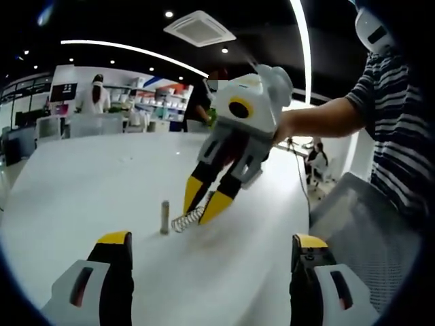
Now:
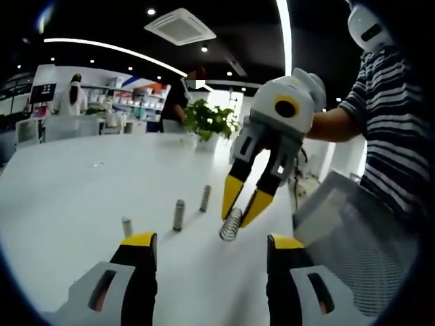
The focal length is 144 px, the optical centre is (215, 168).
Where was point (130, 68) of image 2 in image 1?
[151, 69]
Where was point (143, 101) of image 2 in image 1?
[166, 101]
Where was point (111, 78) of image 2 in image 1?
[133, 78]
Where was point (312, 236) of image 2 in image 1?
[324, 234]
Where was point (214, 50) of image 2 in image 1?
[234, 51]
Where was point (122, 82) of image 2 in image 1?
[143, 82]
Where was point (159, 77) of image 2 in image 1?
[181, 78]
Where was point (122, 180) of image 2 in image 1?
[151, 175]
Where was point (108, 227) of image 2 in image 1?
[139, 214]
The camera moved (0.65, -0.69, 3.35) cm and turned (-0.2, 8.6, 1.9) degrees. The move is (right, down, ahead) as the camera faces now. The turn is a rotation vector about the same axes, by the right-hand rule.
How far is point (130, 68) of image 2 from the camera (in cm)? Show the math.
In image 1: (151, 69)
Lens distortion: too large to triangulate
Depth: about 339.2 cm
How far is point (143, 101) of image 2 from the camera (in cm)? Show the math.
In image 1: (166, 101)
Lens distortion: too large to triangulate
Depth: about 354.3 cm
